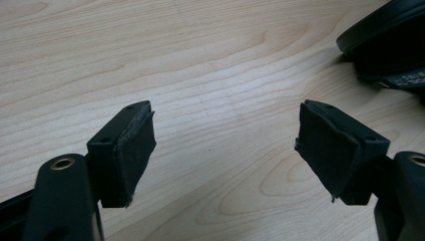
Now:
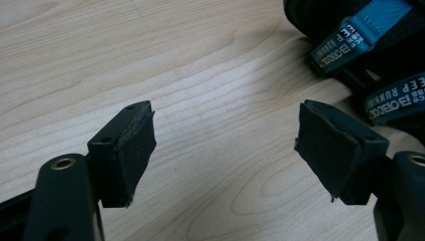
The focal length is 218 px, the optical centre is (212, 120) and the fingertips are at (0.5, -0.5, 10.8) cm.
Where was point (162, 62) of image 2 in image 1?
[199, 54]
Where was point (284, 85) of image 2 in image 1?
[311, 84]
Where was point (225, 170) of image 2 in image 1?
[254, 154]
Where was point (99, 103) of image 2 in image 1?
[141, 86]
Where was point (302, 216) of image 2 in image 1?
[325, 201]
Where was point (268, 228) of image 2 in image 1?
[292, 209]
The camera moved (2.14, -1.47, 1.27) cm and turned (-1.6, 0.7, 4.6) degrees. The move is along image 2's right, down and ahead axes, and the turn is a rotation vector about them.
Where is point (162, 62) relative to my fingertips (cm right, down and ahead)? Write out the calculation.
In image 1: (199, 54)
Lens distortion: small
Corrected for the turn = (199, 54) rotated by (1.6, -0.7, -4.6) degrees = (191, 49)
Parallax in x = 191 - 162 = 29 px
Pixels from centre = 191 - 212 = -21 px
Depth = (focal length · move right - pixels from centre · move ahead) / parallax = (218 · 2.14 - (-21) · 1.27) / 29 = (466.52 - (-26.67)) / 29 = 493.19 / 29 = 17.0 cm
Right of the camera = (x - centre x) · depth / focal length = (162 - 212) · 17.0 / 218 = -3.9 cm
Down from the camera = (y - centre y) · depth / focal length = (62 - 120) · 17.0 / 218 = -4.5 cm
From the fingertips = (right, down, depth) - fingertips = (-3.9, -4.5, 17.0) - (0.5, -0.5, 10.8) = (-4.4, -4.0, 6.2) cm
Between the fingers? no
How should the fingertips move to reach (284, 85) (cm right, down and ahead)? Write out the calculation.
In image 1: (311, 84)
Lens distortion: small
Corrected for the turn = (311, 84) rotated by (1.6, -0.7, -4.6) degrees = (305, 70)
Parallax in x = 305 - 284 = 21 px
Pixels from centre = 305 - 212 = 93 px
Depth = (focal length · move right - pixels from centre · move ahead) / parallax = (218 · 2.14 - 93 · 1.27) / 21 = (466.52 - 118.11) / 21 = 348.41 / 21 = 16.6 cm
Right of the camera = (x - centre x) · depth / focal length = (284 - 212) · 16.6 / 218 = 5.5 cm
Down from the camera = (y - centre y) · depth / focal length = (85 - 120) · 16.6 / 218 = -2.7 cm
From the fingertips = (right, down, depth) - fingertips = (5.5, -2.7, 16.6) - (0.5, -0.5, 10.8) = (5.0, -2.2, 5.8) cm
Between the fingers? no
